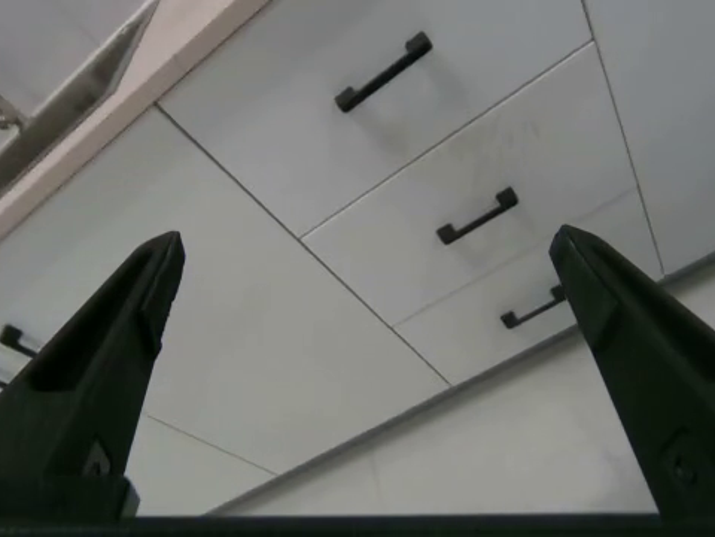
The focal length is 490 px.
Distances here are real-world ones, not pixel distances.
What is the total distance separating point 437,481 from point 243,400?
385 millimetres

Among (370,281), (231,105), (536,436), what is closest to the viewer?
(231,105)

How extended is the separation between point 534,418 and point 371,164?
1.847 feet

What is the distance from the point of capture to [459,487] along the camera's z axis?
0.847 meters

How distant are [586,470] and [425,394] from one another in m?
0.267

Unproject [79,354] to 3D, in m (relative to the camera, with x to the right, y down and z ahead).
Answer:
(-0.051, 0.016, 0.087)

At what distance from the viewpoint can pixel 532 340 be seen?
765 millimetres

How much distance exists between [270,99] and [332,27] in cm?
8.7

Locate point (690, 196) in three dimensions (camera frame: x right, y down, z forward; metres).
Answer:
(0.420, -0.091, 0.637)

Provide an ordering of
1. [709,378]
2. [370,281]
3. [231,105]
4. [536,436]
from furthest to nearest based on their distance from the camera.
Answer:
1. [536,436]
2. [370,281]
3. [231,105]
4. [709,378]

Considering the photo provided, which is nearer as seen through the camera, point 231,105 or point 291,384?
point 231,105

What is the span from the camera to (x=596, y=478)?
75.0 centimetres

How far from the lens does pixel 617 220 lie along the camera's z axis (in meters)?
0.640

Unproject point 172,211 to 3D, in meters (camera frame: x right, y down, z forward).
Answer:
(-0.203, -0.063, 0.526)

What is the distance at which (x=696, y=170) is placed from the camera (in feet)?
2.010

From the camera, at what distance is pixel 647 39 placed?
1.633 ft

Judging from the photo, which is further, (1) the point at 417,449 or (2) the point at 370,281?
(1) the point at 417,449

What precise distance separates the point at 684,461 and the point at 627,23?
20.60 inches

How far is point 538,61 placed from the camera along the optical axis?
19.34 inches

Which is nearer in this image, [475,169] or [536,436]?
[475,169]

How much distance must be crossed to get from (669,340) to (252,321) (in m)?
0.591

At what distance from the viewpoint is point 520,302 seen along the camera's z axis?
707 mm

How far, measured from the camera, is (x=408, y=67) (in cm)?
47.3
